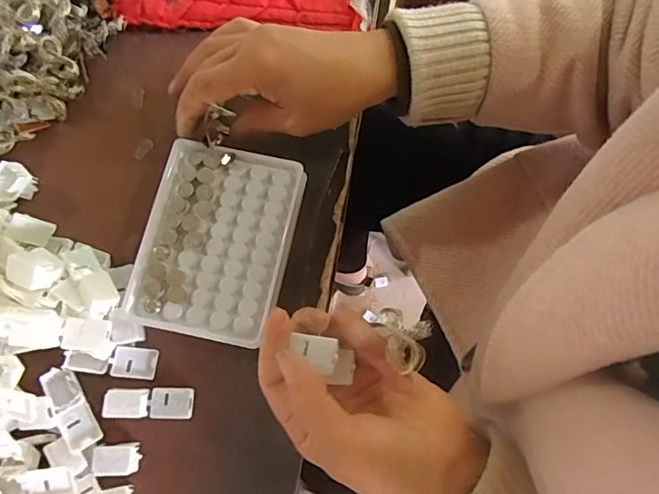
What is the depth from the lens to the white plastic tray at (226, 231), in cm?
34.2
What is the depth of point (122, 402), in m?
0.328
